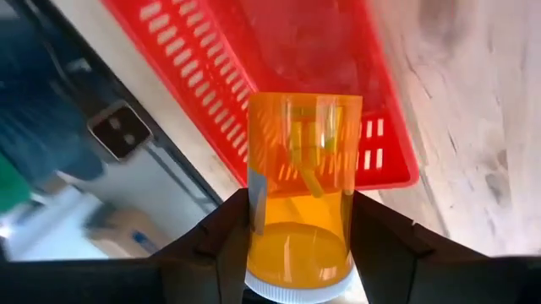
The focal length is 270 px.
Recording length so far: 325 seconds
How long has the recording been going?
The recording has been going for 325 seconds.

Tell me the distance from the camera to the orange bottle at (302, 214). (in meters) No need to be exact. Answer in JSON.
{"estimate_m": 0.09}

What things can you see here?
I can see an orange pill bottle with a white cap, a red plastic basket, a pale wooden surface, dark gripper fingers and a small dark square device with rounded corners.

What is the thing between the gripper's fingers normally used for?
It is normally used for holding pills or other medicine.

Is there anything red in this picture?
Yes, there is something red in the picture.

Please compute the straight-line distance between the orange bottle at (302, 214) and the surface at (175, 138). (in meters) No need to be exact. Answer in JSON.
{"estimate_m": 0.23}

